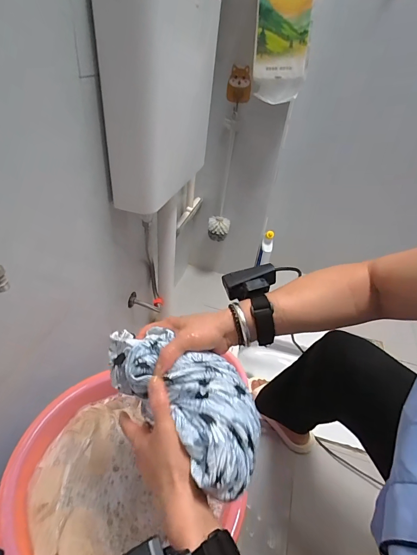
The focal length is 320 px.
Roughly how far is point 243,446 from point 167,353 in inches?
4.85

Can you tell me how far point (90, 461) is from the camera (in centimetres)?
52.7

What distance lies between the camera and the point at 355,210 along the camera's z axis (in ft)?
4.480

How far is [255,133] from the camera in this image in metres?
1.052

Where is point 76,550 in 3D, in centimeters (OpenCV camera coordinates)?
(-17.5, 36.3, 43.5)

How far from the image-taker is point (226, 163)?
115.7 centimetres

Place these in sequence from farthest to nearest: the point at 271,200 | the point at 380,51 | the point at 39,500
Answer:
the point at 271,200
the point at 380,51
the point at 39,500

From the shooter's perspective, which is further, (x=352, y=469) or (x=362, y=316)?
(x=352, y=469)

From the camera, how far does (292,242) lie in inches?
57.20

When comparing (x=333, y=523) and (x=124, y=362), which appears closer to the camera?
(x=124, y=362)

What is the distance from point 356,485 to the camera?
783mm

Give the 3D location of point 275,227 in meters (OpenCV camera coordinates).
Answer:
(0.295, -0.220, 1.432)

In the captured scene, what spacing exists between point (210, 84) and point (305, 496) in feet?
3.274

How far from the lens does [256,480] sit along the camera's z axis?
77.5cm

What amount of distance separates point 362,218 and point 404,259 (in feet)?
3.651

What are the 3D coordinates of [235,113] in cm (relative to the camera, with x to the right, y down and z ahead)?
(8.3, -50.3, 98.5)

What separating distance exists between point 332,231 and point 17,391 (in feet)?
4.234

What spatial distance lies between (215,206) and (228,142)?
0.286 meters

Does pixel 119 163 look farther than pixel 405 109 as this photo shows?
No

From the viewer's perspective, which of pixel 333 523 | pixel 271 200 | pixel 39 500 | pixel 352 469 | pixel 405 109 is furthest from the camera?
pixel 271 200

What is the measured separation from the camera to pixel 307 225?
1.414 meters

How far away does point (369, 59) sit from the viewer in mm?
951

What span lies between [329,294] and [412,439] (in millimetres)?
184
